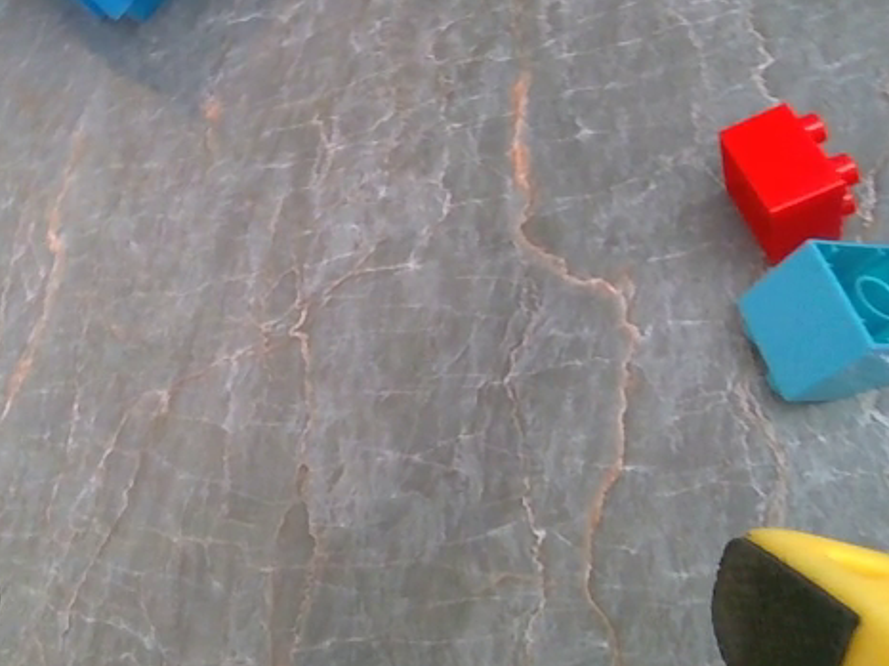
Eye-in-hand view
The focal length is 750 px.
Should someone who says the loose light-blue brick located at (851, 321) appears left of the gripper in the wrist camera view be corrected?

Yes.

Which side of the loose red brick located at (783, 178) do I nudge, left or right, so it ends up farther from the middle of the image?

Left.

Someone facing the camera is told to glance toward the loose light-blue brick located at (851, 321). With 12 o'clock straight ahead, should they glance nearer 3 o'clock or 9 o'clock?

9 o'clock.

